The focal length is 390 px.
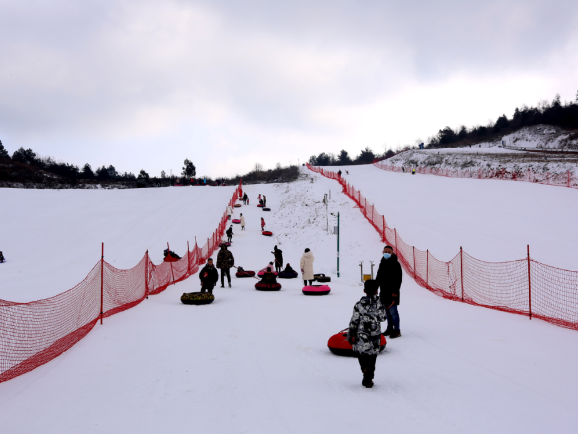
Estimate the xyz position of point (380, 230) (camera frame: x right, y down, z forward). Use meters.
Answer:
(5.71, 0.84, 24.63)

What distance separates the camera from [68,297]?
10.3 metres

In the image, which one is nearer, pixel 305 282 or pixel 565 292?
pixel 565 292

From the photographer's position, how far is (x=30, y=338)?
7974 millimetres

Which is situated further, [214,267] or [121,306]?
[214,267]

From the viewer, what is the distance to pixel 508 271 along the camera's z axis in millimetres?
15588

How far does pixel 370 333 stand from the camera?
5.55m

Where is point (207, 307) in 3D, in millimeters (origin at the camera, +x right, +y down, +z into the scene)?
(-2475, 2751, 11988)

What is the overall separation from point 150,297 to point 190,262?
7.99 meters

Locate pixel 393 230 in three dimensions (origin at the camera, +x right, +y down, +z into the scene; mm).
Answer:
(6185, 794, 23148)

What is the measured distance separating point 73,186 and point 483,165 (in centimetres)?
6237

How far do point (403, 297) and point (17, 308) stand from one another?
483 inches

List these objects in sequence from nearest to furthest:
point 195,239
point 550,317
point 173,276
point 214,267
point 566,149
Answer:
point 550,317 < point 214,267 < point 173,276 < point 195,239 < point 566,149

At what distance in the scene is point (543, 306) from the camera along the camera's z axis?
37.1 ft

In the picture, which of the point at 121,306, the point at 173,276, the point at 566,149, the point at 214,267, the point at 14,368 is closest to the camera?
the point at 14,368

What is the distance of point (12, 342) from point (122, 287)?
200 inches

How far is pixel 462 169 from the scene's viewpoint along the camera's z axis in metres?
54.4

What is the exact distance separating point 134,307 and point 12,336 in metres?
4.09

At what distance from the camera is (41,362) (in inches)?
276

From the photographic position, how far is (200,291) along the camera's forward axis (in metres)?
14.2

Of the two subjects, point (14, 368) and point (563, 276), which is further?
point (563, 276)

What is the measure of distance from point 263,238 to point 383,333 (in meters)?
24.2

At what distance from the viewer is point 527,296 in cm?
1234
